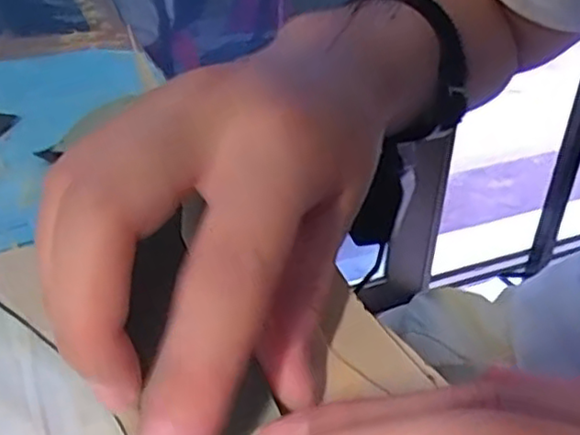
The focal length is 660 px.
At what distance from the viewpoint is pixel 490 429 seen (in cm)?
10.3

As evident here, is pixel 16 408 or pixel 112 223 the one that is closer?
pixel 112 223

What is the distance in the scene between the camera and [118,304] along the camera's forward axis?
14.1 centimetres

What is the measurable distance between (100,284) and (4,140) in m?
0.19

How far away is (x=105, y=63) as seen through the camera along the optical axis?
15.09 inches

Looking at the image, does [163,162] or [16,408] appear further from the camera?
[16,408]

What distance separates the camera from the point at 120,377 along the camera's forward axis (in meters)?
0.15

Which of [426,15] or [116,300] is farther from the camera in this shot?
[426,15]

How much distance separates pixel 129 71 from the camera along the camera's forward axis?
36.5 cm

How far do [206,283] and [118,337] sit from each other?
2.6cm

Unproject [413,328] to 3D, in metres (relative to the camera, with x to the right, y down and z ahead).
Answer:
(0.068, 0.061, 0.368)

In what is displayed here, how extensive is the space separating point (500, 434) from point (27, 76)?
0.34 metres

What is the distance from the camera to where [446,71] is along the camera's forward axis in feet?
0.98

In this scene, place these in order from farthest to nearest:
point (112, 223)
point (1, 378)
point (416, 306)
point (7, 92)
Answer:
1. point (416, 306)
2. point (7, 92)
3. point (1, 378)
4. point (112, 223)

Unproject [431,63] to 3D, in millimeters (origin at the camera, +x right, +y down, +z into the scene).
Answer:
(61, -67, 290)

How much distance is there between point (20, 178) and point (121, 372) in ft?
0.50

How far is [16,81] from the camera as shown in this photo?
35.7cm

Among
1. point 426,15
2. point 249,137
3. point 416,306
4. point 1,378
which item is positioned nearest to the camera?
point 249,137

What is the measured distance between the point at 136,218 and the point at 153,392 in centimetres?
3.7

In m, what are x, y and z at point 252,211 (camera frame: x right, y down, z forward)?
(-0.008, -0.001, 0.141)

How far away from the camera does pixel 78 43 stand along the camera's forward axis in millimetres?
412

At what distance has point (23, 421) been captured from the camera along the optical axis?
16.5 cm
